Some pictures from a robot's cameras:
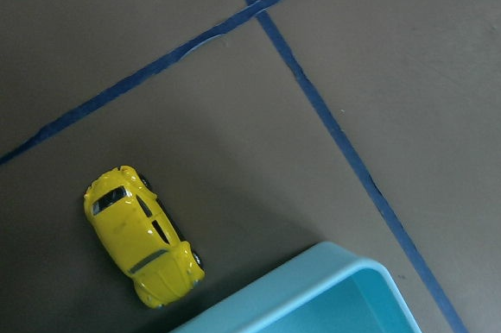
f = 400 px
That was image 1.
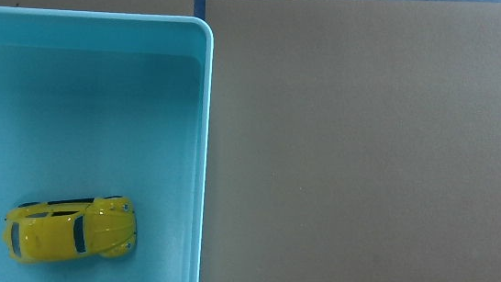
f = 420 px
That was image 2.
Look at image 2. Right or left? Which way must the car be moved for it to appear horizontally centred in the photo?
right
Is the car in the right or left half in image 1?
left
